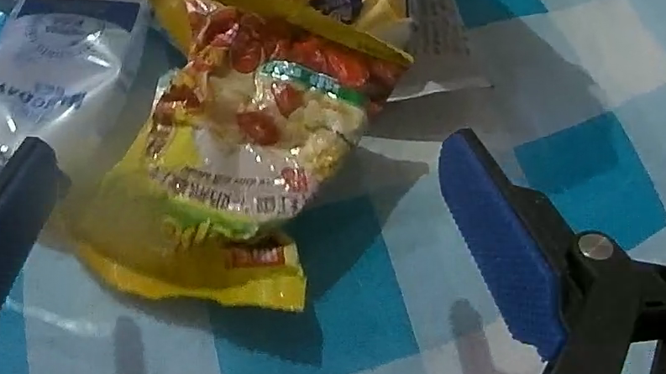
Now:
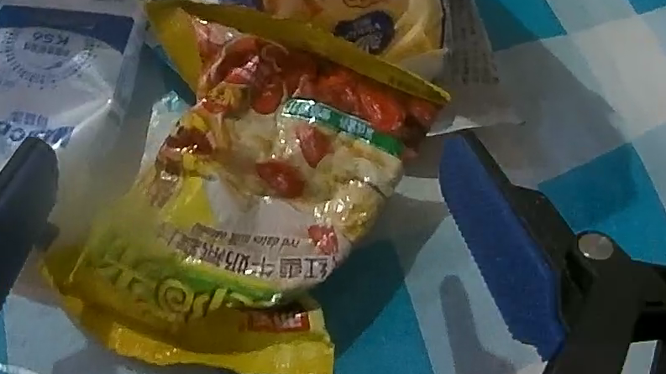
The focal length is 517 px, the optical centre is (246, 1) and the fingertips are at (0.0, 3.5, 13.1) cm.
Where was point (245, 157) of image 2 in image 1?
[227, 108]
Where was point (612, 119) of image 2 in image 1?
[593, 90]
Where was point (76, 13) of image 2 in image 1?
[90, 1]
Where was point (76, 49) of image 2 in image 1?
[89, 30]
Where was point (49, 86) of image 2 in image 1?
[66, 61]
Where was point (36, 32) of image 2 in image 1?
[55, 17]
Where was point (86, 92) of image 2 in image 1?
[98, 65]
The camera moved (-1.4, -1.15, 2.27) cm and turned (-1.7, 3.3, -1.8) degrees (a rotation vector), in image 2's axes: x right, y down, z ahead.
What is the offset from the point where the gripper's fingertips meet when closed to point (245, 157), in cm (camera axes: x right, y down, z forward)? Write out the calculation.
In image 1: (227, 108)
Lens distortion: small
With the camera's turn undone = (227, 108) rotated by (1.7, -3.3, 1.8) degrees = (194, 91)
Parallax in y = 91 - 157 = -66 px
Pixels from centre = 91 - 1 = 90 px
Depth = (focal length · move down - pixels from centre · move ahead) / parallax = (517 · (-1.15) - 90 · 2.27) / (-66) = (-594.55 - 204.3) / (-66) = -798.85 / (-66) = 12.1 cm
Right of the camera ≈ 0.0 cm
Down from the camera ≈ 3.8 cm
From the fingertips = (right, down, depth) - fingertips = (0.0, 3.8, 12.1) - (0.0, 3.5, 13.1) = (0.0, 0.3, -1.0) cm
Between the fingers? yes
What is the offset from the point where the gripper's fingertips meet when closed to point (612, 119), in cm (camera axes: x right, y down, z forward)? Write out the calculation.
In image 1: (593, 90)
Lens distortion: too large to triangulate
Depth by eye ≈ 16.5 cm
Right of the camera ≈ 14.7 cm
Down from the camera ≈ 4.7 cm
From the fingertips = (right, down, depth) - fingertips = (14.7, 4.7, 16.5) - (0.0, 3.5, 13.1) = (14.7, 1.2, 3.4) cm
Between the fingers? no
